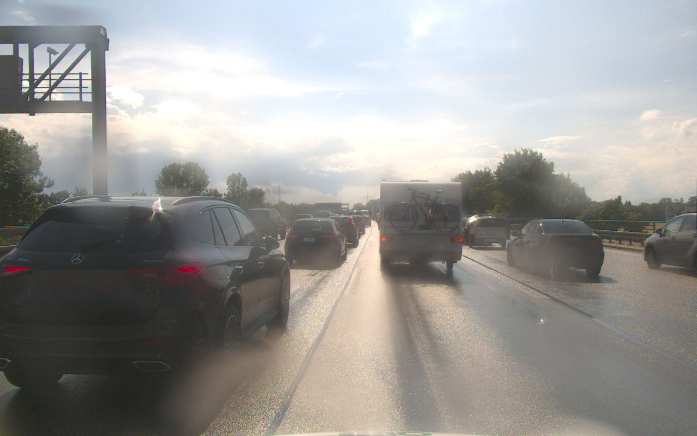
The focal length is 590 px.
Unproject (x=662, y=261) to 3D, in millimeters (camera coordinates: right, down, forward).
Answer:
(8917, 1295, 16950)

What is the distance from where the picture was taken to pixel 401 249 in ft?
49.7

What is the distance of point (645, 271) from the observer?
16167 millimetres

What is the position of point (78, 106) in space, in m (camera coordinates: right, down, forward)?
(-9.89, -3.70, 21.02)

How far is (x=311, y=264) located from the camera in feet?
59.9

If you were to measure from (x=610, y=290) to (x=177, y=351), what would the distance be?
10.3 meters

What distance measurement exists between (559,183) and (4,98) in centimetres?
5807

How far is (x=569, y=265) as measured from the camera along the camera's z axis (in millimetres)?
14073

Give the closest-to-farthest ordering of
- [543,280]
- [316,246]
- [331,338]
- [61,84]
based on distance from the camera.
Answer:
[331,338]
[543,280]
[316,246]
[61,84]

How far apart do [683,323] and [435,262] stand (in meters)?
7.59

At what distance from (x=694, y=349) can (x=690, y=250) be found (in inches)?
392

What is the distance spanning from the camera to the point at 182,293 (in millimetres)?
4219

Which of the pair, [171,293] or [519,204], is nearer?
[171,293]

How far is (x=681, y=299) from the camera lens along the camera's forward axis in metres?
10.7

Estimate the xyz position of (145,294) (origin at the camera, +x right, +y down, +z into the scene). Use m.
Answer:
(-1.46, 0.53, 4.09)

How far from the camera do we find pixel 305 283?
42.9ft

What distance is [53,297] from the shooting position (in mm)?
4161

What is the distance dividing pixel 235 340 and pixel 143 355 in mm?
1262

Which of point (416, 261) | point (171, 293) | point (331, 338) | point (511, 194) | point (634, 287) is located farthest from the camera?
point (511, 194)

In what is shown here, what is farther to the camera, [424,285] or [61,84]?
[61,84]

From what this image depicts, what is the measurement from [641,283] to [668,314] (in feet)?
14.7

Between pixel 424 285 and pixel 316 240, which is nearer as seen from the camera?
pixel 424 285

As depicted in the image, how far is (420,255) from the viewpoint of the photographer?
15198mm
